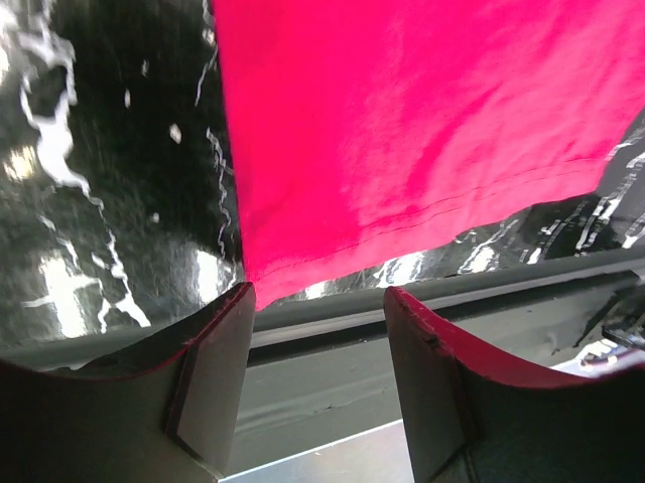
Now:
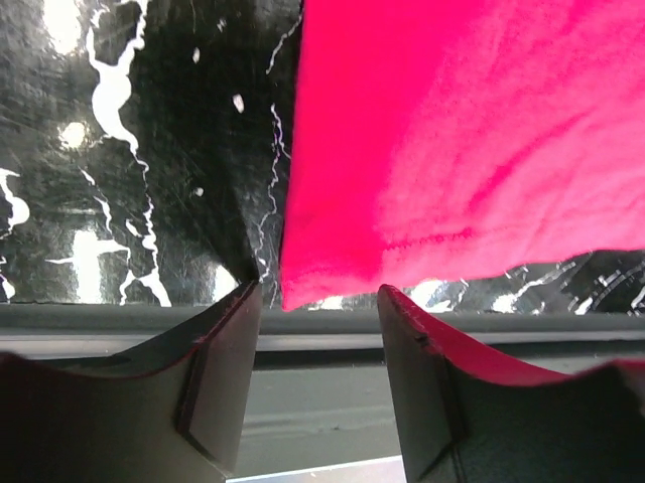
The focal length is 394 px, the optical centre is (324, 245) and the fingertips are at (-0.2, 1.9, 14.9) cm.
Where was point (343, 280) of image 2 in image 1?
[306, 272]
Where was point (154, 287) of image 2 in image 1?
[131, 310]
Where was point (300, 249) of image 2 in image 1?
[261, 252]
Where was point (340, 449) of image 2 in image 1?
[337, 425]
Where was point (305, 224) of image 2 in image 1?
[262, 229]
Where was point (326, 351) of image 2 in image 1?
[309, 338]
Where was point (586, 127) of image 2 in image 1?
[497, 100]
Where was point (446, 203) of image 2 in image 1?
[386, 188]
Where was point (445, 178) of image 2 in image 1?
[380, 166]
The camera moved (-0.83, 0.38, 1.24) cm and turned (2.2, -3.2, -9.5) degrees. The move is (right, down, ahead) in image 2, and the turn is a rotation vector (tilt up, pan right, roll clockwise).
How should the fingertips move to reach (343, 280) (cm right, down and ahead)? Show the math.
Match in image 1: (306, 272)
Lens distortion: small
Without the rotation = (306, 272) rotated by (-2.2, 3.2, 9.5) degrees = (322, 286)
Parallax in x = 322 - 343 = -21 px
Pixels from centre = 322 - 324 = -2 px
Depth = (focal length * move right - pixels from centre * move ahead) / parallax = (394 * (-0.83) - (-2) * 1.24) / (-21) = (-327.02 - (-2.48)) / (-21) = -324.54 / (-21) = 15.5 cm
Right of the camera = (x - centre x) * depth / focal length = (343 - 324) * 15.5 / 394 = 0.7 cm
Down from the camera = (y - centre y) * depth / focal length = (280 - 245) * 15.5 / 394 = 1.4 cm
From the fingertips = (right, down, depth) - fingertips = (0.7, 1.4, 15.5) - (-0.2, 1.9, 14.9) = (0.9, -0.5, 0.6) cm
Between the fingers? maybe
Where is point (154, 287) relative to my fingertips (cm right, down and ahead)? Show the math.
Match in image 1: (131, 310)
Lens distortion: small
Without the rotation = (131, 310) rotated by (-2.2, 3.2, 9.5) degrees = (147, 293)
Parallax in x = 147 - 154 = -7 px, too small to triangulate
Depth ~ 14.0 cm
Right of the camera = (x - centre x) * depth / focal length = (154 - 324) * 14.0 / 394 = -6.0 cm
Down from the camera = (y - centre y) * depth / focal length = (287 - 245) * 14.0 / 394 = 1.5 cm
From the fingertips = (right, down, depth) - fingertips = (-6.0, 1.5, 14.0) - (-0.2, 1.9, 14.9) = (-5.8, -0.4, -0.9) cm
Between the fingers? no
